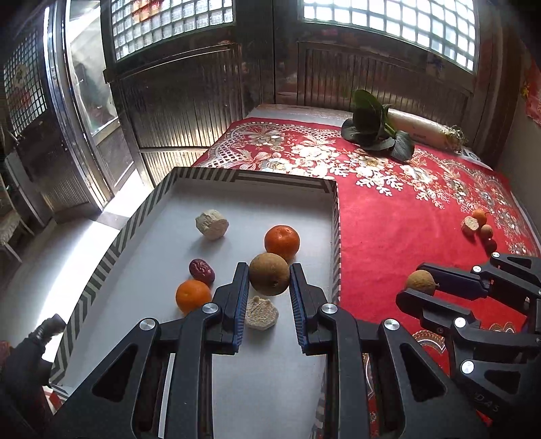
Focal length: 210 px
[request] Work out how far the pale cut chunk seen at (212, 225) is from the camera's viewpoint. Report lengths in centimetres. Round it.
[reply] Around 20 cm.
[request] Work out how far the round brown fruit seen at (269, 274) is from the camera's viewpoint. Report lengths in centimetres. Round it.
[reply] Around 11 cm.
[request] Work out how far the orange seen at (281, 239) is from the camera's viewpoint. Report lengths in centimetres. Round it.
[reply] Around 19 cm.
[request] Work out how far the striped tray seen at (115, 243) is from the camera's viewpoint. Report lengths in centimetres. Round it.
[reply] Around 18 cm.
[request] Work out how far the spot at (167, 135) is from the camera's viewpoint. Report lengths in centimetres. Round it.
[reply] Around 83 cm.
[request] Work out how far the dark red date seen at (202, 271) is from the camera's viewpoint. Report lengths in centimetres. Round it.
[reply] Around 18 cm.
